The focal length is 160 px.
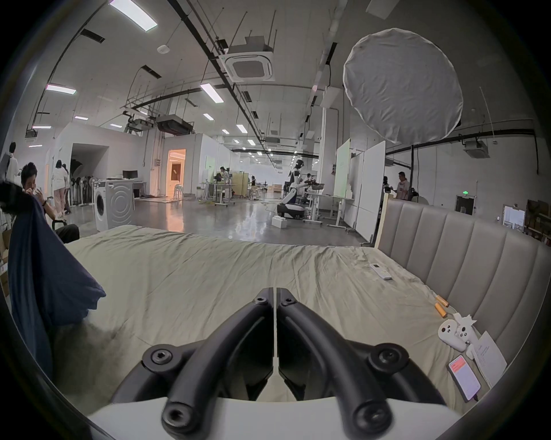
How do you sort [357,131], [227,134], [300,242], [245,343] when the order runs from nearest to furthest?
[245,343], [300,242], [357,131], [227,134]

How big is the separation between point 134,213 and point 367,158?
176.30 inches

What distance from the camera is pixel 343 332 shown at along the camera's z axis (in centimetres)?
34.1

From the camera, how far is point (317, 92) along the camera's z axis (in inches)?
193.55

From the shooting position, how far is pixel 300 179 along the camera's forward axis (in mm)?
4094

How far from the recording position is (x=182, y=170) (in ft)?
21.383

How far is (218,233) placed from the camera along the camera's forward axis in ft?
8.938

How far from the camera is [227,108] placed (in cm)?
605.1

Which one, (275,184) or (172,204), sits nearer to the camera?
(172,204)

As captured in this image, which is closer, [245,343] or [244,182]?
[245,343]

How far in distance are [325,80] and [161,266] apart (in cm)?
598.4

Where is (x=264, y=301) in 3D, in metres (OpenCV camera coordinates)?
(-0.007, 0.048, 0.089)

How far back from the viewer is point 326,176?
5.521m

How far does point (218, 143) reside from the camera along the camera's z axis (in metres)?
7.130

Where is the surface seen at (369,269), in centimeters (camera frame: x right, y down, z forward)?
(45.3, 24.2, 68.6)

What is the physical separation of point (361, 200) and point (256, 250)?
2.982 meters

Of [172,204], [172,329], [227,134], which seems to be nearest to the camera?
[172,329]

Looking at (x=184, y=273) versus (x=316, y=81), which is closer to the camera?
(x=184, y=273)

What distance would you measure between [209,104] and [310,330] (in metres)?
8.196

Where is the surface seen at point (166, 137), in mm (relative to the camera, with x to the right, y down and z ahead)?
(-5280, -3970, 6026)

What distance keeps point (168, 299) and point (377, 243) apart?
119.1 cm

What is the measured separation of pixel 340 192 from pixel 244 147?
556.8cm

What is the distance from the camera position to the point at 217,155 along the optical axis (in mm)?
7177
